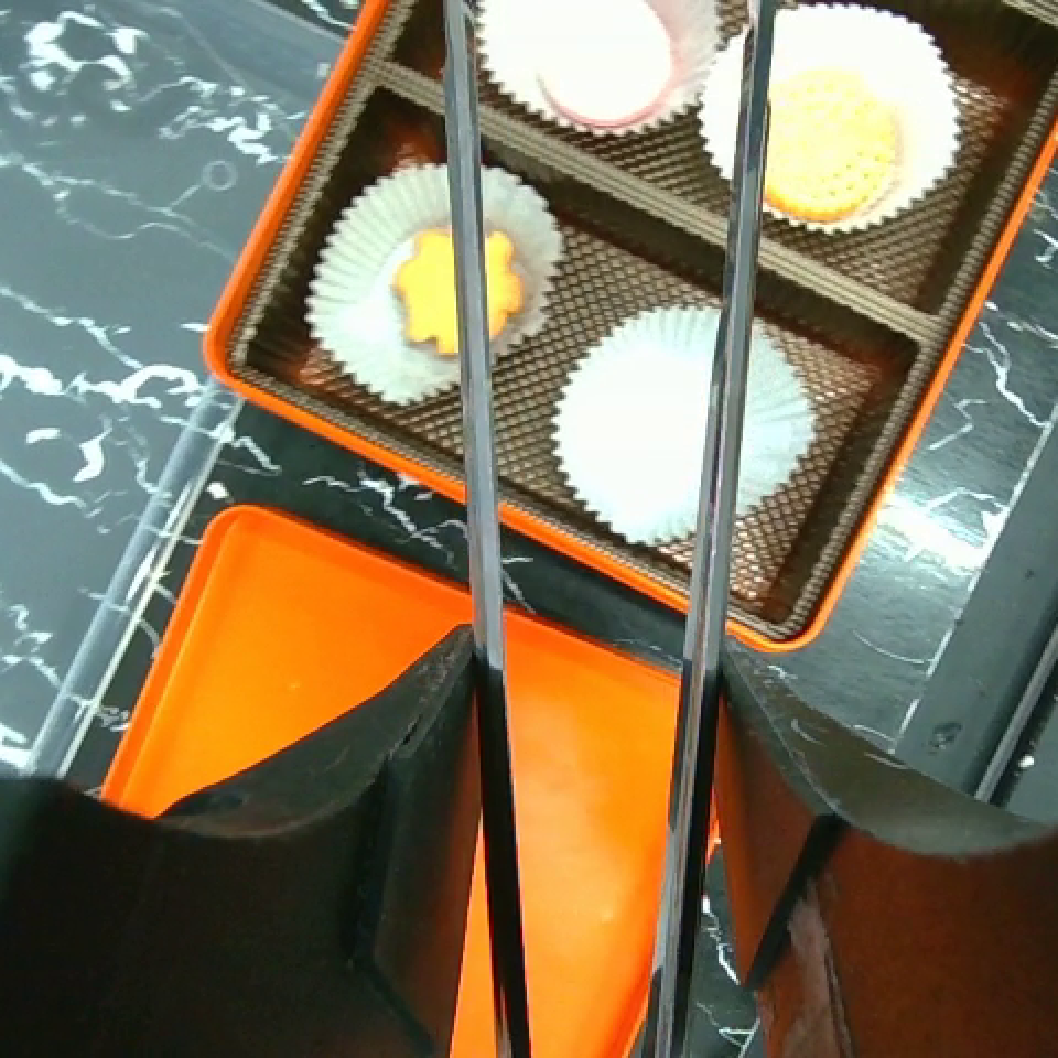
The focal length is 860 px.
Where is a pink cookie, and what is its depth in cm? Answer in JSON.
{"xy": [605, 65], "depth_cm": 27.1}
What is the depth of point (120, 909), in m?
0.042
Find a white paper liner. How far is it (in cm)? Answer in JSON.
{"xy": [629, 419], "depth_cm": 26.8}
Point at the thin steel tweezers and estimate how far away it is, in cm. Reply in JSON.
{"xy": [717, 490], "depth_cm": 13.6}
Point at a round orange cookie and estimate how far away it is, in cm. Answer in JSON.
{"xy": [829, 166], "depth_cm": 28.2}
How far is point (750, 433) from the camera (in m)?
0.283
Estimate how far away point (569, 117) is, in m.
0.271
